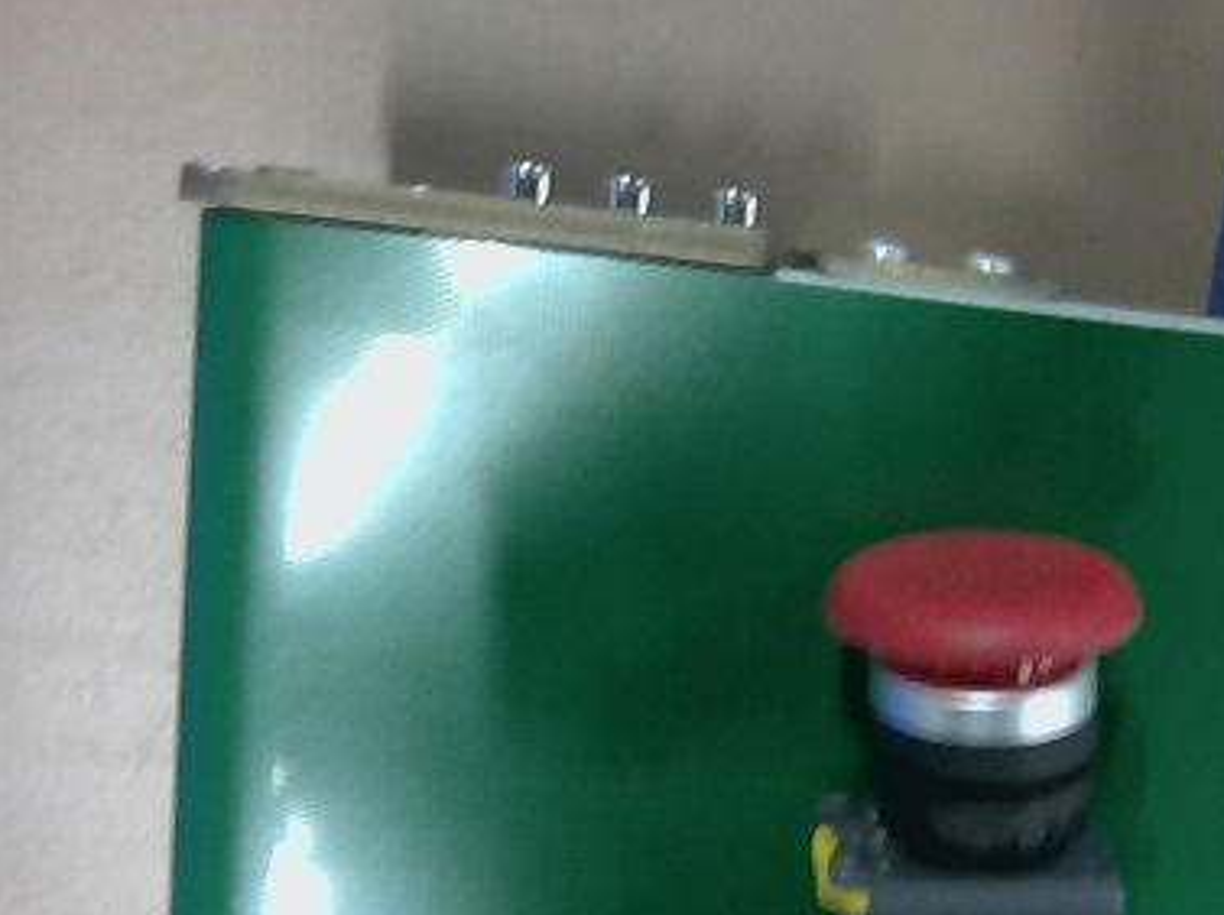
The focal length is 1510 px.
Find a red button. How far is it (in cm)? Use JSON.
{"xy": [959, 608], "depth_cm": 20.3}
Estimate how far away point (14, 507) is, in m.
0.281
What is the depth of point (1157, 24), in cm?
26.5
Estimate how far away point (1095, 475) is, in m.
0.209
